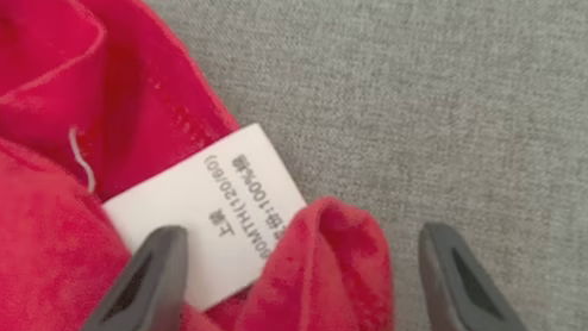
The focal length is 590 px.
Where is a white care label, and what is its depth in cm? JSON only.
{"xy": [211, 210], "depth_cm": 10.1}
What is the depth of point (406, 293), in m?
0.116
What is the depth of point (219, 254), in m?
0.100
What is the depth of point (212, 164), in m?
0.103
